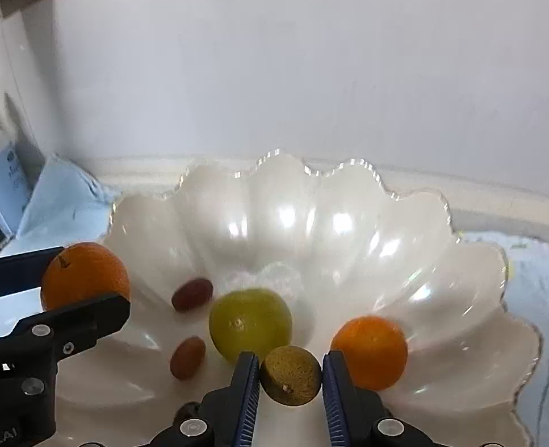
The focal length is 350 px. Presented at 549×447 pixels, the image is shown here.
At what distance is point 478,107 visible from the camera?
21.8 cm

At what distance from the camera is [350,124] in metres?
0.257

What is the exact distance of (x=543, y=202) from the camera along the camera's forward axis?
24.5 cm

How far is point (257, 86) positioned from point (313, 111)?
0.046 metres

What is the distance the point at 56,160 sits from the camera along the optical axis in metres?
0.321

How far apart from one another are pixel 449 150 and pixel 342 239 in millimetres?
113

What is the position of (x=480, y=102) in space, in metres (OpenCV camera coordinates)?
(0.149, -0.094, 0.216)

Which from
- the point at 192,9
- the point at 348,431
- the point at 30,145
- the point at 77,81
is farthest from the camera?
the point at 30,145

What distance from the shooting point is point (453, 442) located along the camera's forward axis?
12.6 cm

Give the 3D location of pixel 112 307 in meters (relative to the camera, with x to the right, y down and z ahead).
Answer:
(-0.067, 0.032, 0.129)

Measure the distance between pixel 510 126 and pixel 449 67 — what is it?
0.225ft

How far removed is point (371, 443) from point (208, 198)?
0.222m

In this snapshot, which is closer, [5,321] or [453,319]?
[453,319]

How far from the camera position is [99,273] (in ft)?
0.450

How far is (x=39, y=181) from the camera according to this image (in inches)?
12.73

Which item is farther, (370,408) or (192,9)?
(192,9)

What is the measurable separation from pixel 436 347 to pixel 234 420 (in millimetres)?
151

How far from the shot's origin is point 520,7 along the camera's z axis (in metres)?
0.161

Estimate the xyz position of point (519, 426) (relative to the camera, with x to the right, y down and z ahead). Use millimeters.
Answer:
(105, 83, 103)

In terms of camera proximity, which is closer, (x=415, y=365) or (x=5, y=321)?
(x=415, y=365)

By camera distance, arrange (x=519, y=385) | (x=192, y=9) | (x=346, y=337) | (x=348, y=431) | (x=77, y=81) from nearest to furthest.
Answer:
(x=348, y=431)
(x=519, y=385)
(x=346, y=337)
(x=192, y=9)
(x=77, y=81)

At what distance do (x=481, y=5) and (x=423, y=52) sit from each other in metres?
0.058

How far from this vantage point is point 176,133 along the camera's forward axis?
294mm
